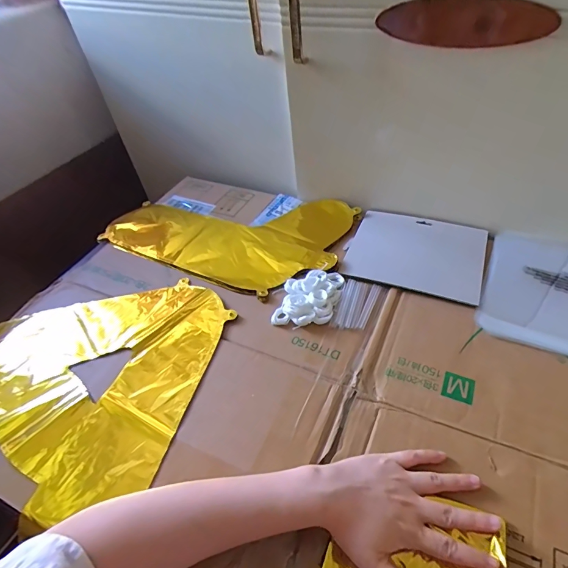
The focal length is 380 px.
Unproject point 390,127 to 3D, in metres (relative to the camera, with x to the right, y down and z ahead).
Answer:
(0.174, -0.255, 0.617)

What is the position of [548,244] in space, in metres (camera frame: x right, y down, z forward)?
(0.419, -0.062, 0.577)

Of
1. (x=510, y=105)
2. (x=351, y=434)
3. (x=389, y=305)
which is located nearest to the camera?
(x=351, y=434)

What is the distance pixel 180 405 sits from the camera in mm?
435

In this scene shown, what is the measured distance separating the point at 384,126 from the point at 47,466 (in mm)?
644

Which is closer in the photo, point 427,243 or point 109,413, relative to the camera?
point 109,413

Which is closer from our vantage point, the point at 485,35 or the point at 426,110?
the point at 485,35

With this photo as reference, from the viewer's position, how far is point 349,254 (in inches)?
23.13

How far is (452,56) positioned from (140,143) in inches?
31.33

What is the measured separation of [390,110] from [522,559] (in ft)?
1.952

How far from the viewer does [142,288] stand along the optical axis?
571mm

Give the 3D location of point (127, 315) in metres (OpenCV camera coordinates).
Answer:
(-0.213, 0.044, 0.528)

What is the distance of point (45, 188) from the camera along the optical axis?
97.8cm

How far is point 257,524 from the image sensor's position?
1.011ft

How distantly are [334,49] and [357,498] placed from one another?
1.851 feet

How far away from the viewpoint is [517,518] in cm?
32.3

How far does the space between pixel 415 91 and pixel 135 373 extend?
0.578 meters

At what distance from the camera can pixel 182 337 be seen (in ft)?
1.632

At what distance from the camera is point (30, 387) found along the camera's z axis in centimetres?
47.8

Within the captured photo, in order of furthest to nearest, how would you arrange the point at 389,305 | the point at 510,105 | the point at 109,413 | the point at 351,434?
1. the point at 510,105
2. the point at 389,305
3. the point at 109,413
4. the point at 351,434

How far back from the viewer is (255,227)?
65.1 centimetres

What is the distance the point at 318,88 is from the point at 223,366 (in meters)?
0.425

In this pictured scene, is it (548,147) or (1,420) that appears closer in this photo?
(1,420)
